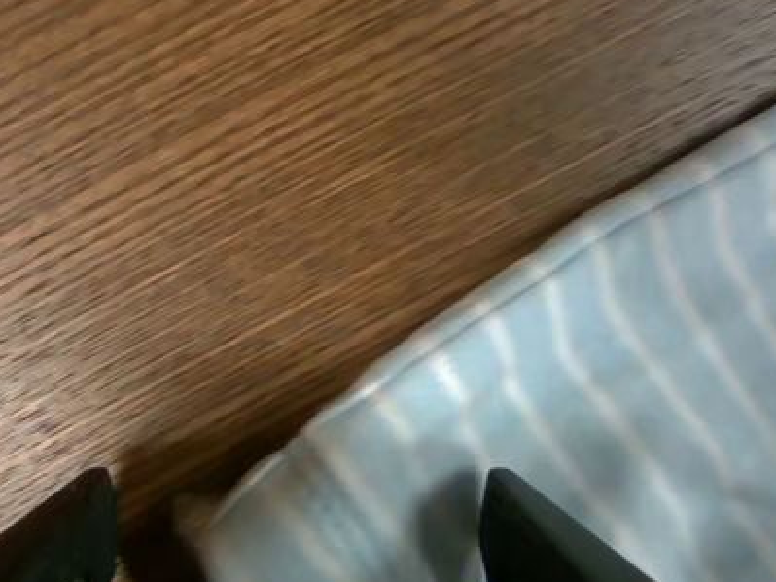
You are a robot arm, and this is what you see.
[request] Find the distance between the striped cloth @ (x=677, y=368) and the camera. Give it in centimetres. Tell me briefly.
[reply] The camera is 10.4 cm from the striped cloth.
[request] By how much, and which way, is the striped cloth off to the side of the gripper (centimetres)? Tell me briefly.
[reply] 6.3 cm right, roughly.
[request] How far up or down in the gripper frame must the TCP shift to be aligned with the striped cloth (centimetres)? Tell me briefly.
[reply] Around 1.3 cm up, I think.
